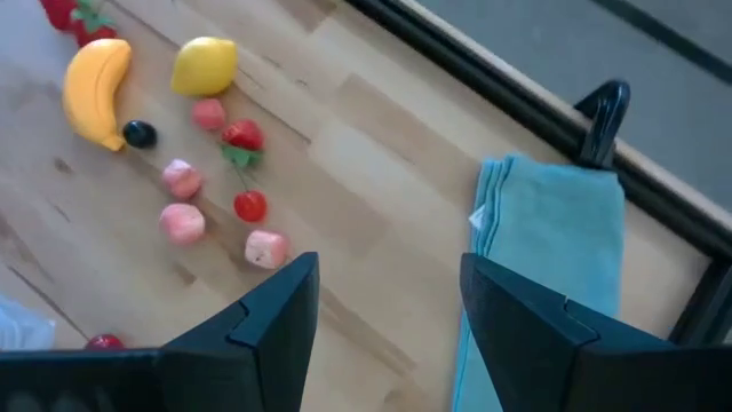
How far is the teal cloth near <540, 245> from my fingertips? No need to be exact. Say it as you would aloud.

two hundred thirty millimetres

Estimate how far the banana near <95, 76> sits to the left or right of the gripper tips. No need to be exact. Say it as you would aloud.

left: two hundred thirty millimetres

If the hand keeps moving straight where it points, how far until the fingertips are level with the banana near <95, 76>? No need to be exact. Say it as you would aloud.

two hundred twenty-two millimetres

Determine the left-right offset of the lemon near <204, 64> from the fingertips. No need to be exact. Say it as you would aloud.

left: one hundred thirty-nine millimetres

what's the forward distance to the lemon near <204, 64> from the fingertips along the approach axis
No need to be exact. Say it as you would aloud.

two hundred twenty-one millimetres

